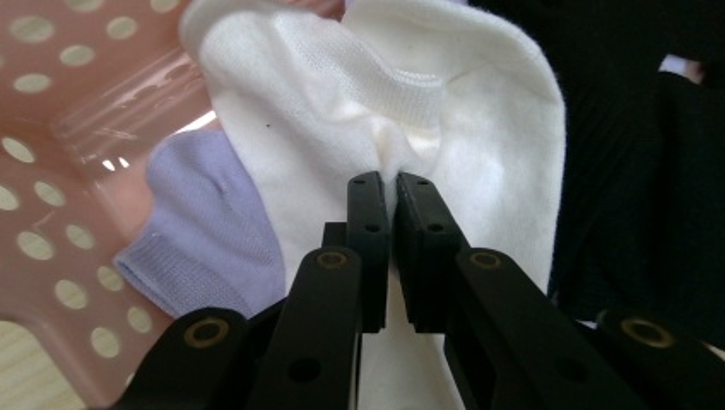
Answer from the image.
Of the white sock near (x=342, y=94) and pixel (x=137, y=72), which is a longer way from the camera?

pixel (x=137, y=72)

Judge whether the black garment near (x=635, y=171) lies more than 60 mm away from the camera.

Yes

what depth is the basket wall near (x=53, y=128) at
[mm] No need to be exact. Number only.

122

